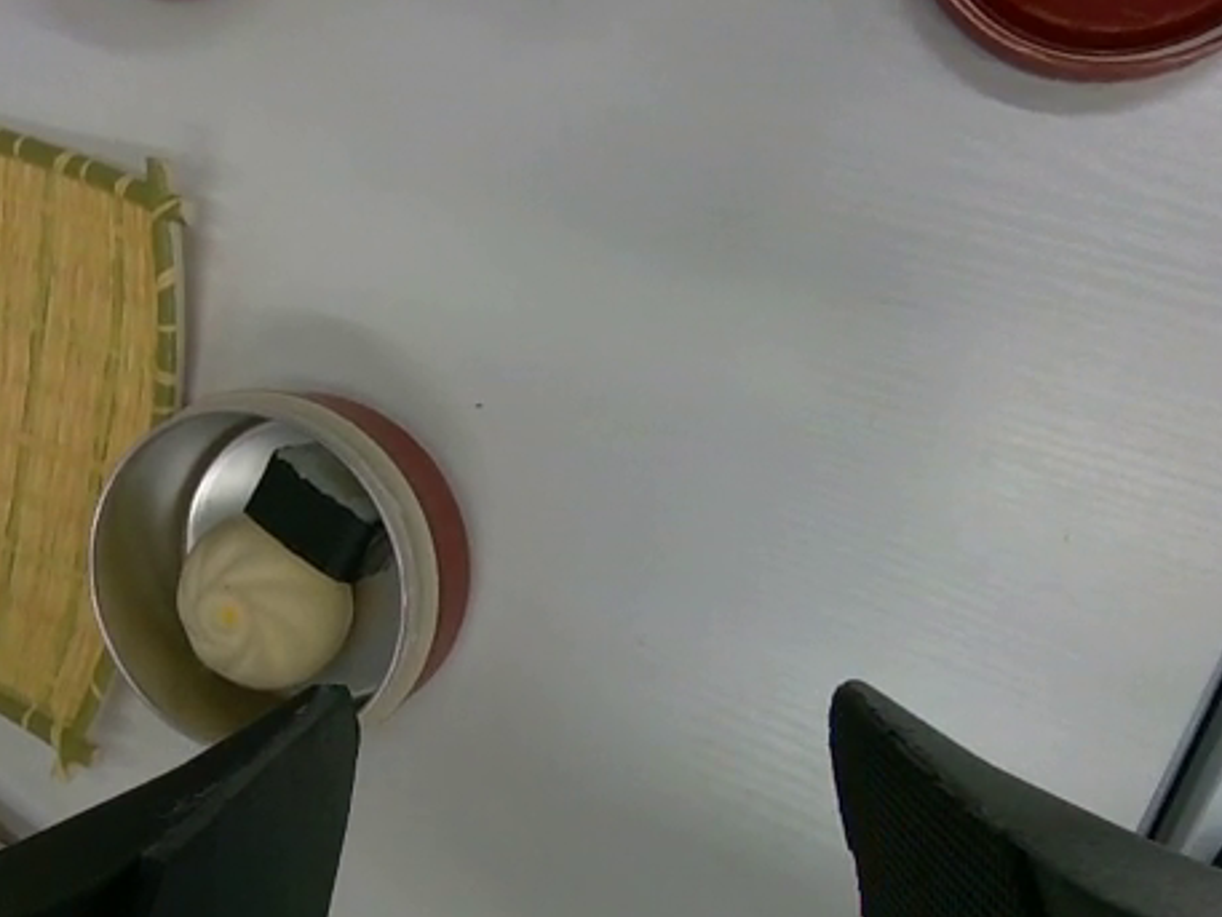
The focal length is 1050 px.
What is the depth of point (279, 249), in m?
0.350
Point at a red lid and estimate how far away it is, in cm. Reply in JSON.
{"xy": [1089, 6], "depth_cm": 26.8}
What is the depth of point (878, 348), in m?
0.308
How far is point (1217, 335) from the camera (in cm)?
28.4
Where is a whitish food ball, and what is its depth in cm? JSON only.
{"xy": [263, 616], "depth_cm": 32.8}
